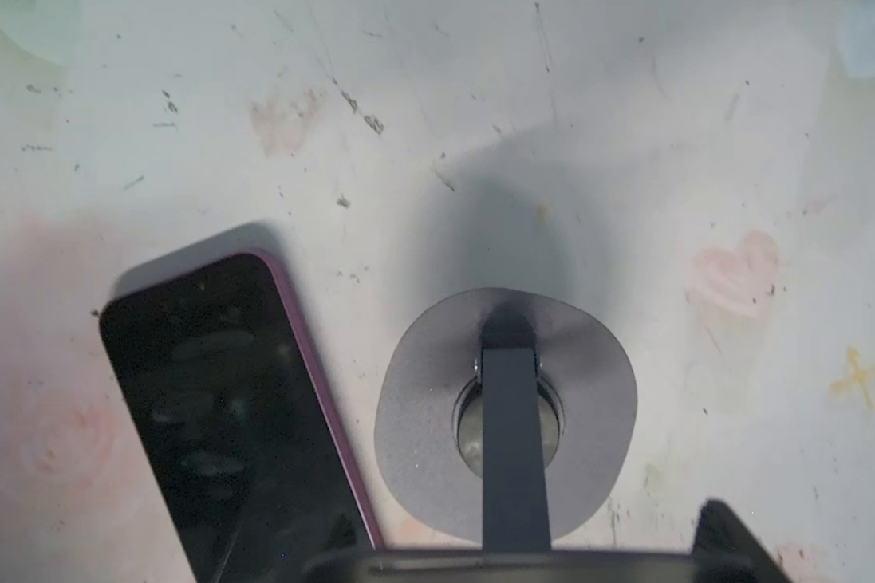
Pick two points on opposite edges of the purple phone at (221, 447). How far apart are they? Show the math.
Physical size ≈ 7.4 cm
Edge pixels: (154, 473), (333, 405)
Apparent size = √((333 − 154)² + (473 − 405)²) = 191 px
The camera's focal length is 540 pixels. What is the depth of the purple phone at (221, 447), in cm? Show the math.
Depth = focal length × physical size / apparent size = 540 × 7.4 / 191 = 20.9 cm
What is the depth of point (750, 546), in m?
0.073
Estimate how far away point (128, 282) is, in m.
0.218
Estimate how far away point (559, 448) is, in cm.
16.6
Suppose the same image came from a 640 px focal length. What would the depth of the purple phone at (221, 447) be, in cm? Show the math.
Depth = focal length × physical size / apparent size = 640 × 7.4 / 191 = 24.8 cm
